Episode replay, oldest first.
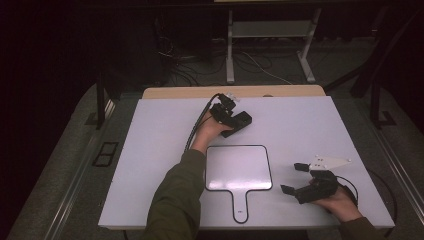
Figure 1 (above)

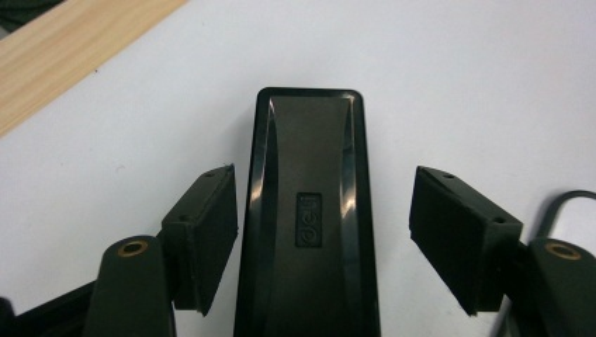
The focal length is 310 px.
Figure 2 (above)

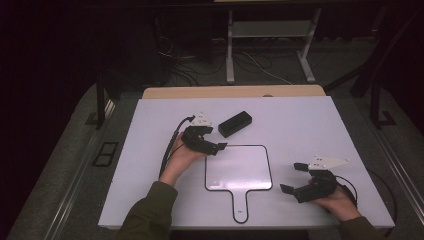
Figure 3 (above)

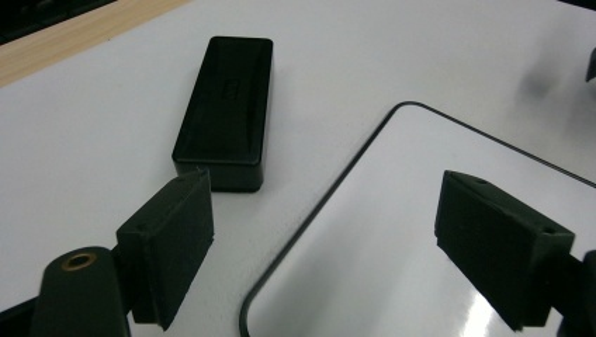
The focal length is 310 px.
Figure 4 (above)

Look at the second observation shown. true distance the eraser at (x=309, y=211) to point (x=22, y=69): 22.2cm.
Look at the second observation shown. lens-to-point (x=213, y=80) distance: 18.2cm.
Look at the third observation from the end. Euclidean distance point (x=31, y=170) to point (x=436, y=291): 21.0cm.
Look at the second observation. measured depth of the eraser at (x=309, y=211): 12.1cm.
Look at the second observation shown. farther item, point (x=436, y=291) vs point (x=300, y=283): Point (x=436, y=291).
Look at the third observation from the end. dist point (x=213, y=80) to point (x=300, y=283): 12.9cm.
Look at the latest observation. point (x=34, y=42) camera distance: 29.3cm.
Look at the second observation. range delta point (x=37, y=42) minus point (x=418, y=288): 7.6cm.
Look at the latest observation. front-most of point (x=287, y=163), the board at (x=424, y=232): The board at (x=424, y=232).
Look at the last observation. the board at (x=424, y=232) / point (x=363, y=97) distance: 12.1cm.
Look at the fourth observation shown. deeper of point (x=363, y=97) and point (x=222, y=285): Point (x=363, y=97).
